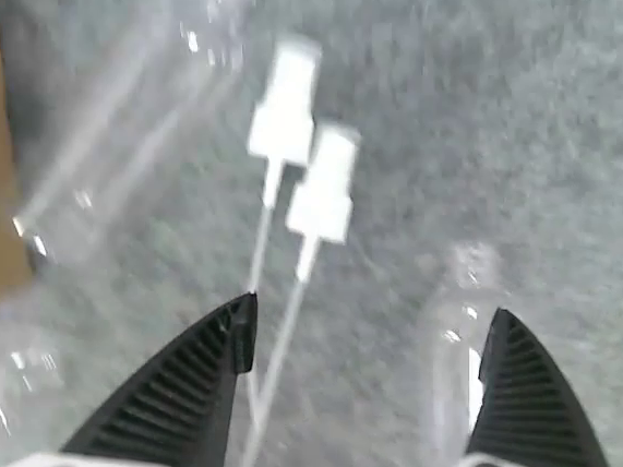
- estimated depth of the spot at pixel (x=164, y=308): 20.2 centimeters
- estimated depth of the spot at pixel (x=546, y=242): 20.6 centimeters
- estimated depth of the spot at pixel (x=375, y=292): 20.6 centimeters
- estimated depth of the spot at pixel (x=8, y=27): 18.8 centimeters
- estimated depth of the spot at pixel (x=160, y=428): 8.7 centimeters
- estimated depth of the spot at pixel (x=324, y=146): 19.4 centimeters
